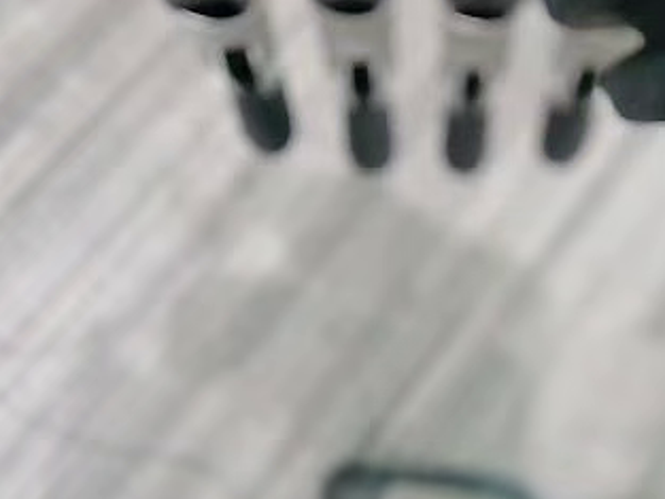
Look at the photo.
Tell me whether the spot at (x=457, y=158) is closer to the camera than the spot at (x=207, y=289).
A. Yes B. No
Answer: A
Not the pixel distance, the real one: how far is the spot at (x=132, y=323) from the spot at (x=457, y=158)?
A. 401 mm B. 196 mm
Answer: A
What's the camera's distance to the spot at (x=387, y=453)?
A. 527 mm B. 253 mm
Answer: A
